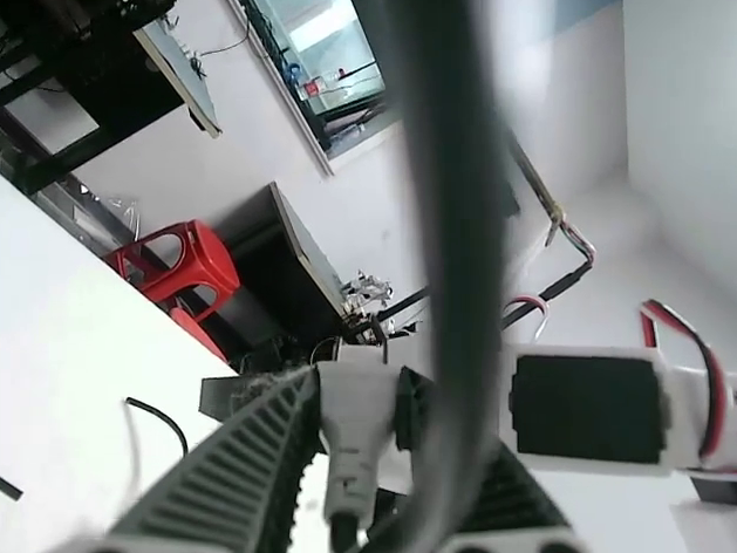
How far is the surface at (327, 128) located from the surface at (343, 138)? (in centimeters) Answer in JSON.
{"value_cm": 9.2}
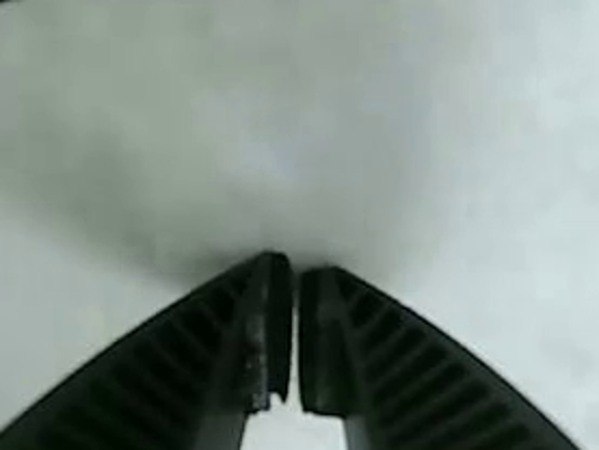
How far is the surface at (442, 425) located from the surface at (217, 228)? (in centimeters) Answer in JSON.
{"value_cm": 4.6}
